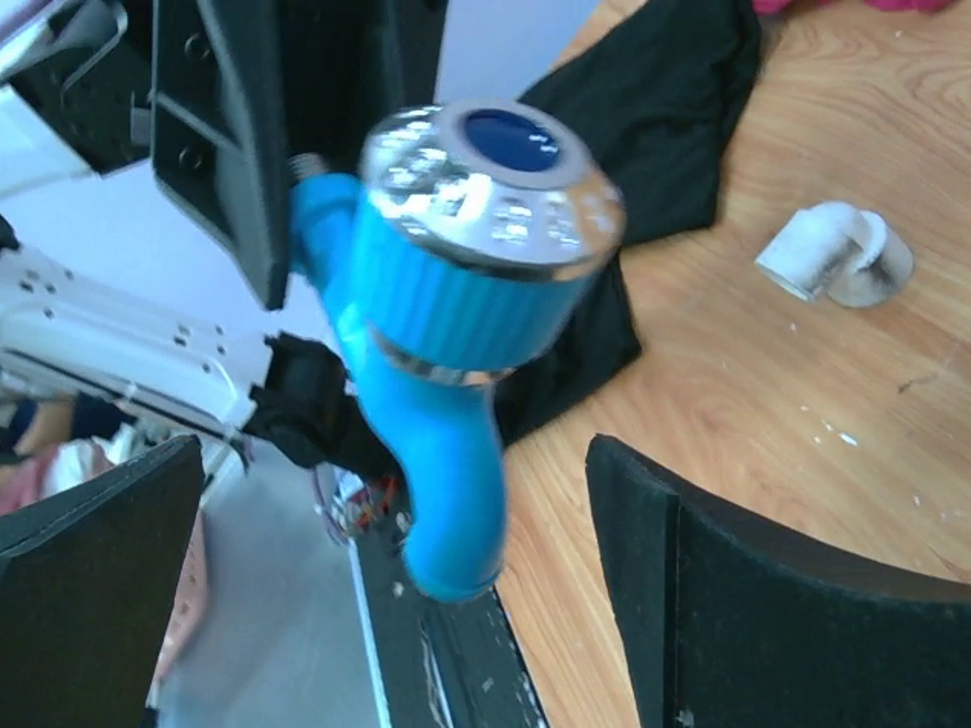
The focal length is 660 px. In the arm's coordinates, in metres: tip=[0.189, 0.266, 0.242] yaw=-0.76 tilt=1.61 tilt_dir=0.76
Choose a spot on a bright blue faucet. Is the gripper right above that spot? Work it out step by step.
Bright blue faucet: pixel (455, 249)
Going straight down, the gripper lands at: (830, 681)
Gap right in the image: about 0.060 m, after correcting for the viewing angle (in raw pixels, the point is left of the landing spot)
Gap up in the image: about -0.021 m, after correcting for the viewing angle (in raw pixels, the point is above the landing spot)
Image right, in the arm's axes = (cos(yaw), sin(yaw)) = (cos(-0.76), sin(-0.76)) = (0.725, -0.689)
Image up, in the arm's axes = (-sin(yaw), cos(yaw)) = (0.689, 0.725)
Move = gap right * image right + gap up * image up = 0.060 * (0.725, -0.689) + (-0.021) * (0.689, 0.725) = (0.029, -0.057) m
New position = tip + move = (0.189, 0.266) + (0.029, -0.057) = (0.218, 0.209) m
Distance to move = sqrt(0.029^2 + (-0.057)^2) = 0.064 m
Lined up (within 0.02 m)? 0.064 >= 0.02, so no
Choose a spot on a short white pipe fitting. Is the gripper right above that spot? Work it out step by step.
Short white pipe fitting: pixel (838, 256)
Going straight down, the gripper lands at: (830, 681)
Gap right in the image: about 0.089 m
Gap up in the image: about 0.145 m
Image right, in the arm's axes = (cos(yaw), sin(yaw)) = (cos(-0.76), sin(-0.76)) = (0.725, -0.689)
Image up, in the arm's axes = (-sin(yaw), cos(yaw)) = (0.689, 0.725)
Move = gap right * image right + gap up * image up = 0.089 * (0.725, -0.689) + 0.145 * (0.689, 0.725) = (0.164, 0.044) m
New position = tip + move = (0.189, 0.266) + (0.164, 0.044) = (0.353, 0.310) m
Distance to move = sqrt(0.164^2 + 0.044^2) = 0.170 m
Lined up (within 0.02 m)? 0.170 >= 0.02, so no
